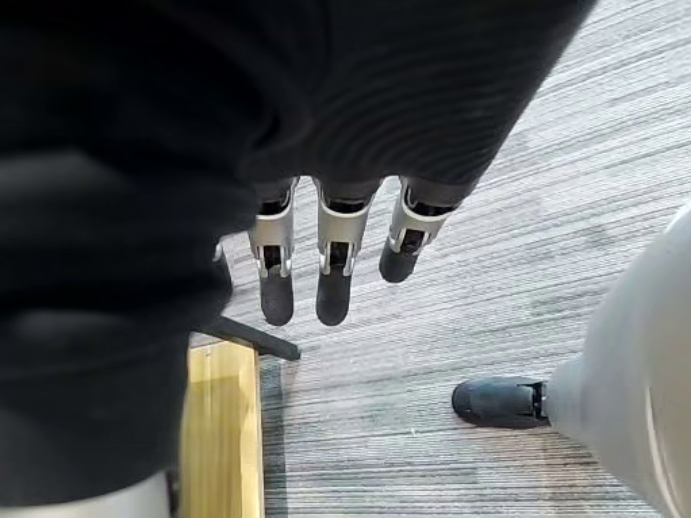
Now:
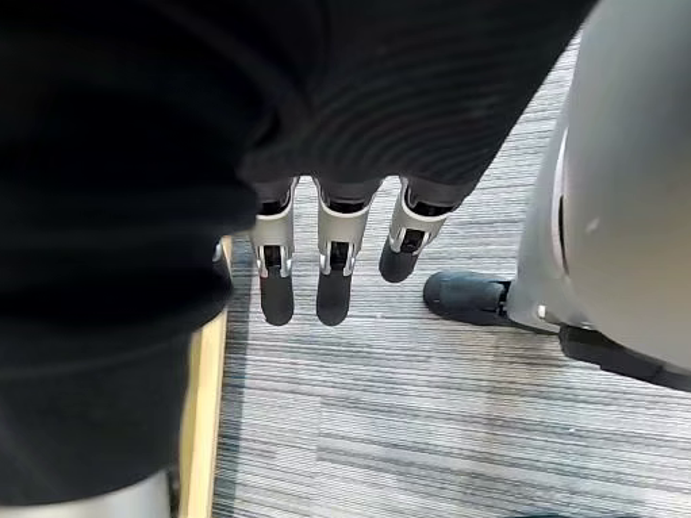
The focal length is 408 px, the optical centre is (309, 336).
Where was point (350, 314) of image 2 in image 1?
[383, 432]
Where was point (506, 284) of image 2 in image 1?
[536, 386]
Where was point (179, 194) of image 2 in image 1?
on the gripper
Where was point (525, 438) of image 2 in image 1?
out of view
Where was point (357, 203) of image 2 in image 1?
on the gripper
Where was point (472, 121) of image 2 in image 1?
on the gripper
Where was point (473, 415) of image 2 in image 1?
out of view
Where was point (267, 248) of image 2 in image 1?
on the gripper
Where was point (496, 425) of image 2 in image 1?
out of view
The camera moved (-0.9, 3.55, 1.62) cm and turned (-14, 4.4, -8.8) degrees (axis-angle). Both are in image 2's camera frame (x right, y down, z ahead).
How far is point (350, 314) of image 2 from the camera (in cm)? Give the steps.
Match in image 1: (383, 432)
Lens distortion: small
Without the rotation = (383, 432) rotated by (14, -4.4, 8.8) degrees = (342, 338)
Disparity in y = 338 - 314 = 24 px
Pixels from centre = 338 - 336 = 2 px
Depth = (focal length × move down - pixels from centre × move ahead) / disparity = (408 × 3.55 - 2 × 1.62) / 24 = (1448.4 - 3.24) / 24 = 1445.16 / 24 = 60.2 cm
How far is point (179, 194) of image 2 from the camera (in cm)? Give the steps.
Match in image 1: it moves with the camera, so can't triangulate
Depth by eye ≈ 6.0 cm
